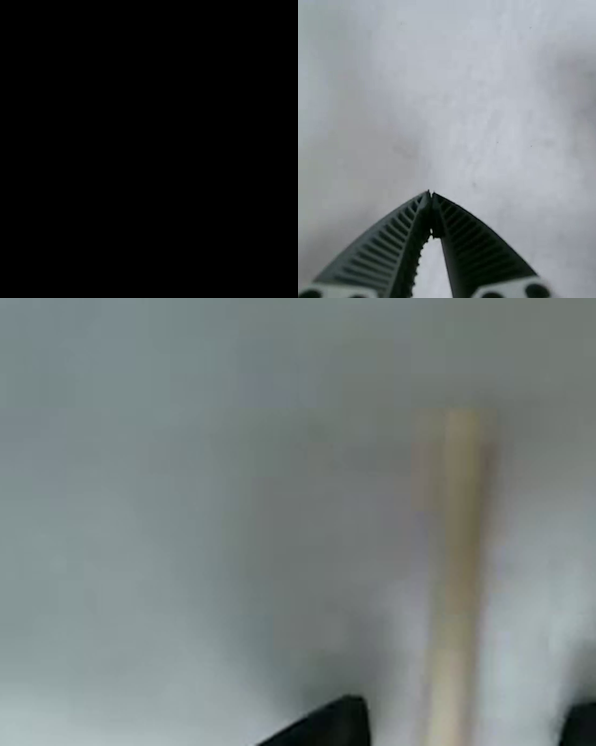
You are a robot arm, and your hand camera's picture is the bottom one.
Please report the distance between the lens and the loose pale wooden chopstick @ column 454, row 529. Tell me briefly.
Estimated at 12.7 cm.

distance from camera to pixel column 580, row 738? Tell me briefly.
About 12.0 cm.

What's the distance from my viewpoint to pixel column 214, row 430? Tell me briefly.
Close to 12.3 cm.

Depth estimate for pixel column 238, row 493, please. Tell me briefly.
About 12.6 cm from the camera.

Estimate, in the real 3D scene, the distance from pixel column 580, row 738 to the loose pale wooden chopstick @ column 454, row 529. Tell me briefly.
Looks like 3.1 cm.

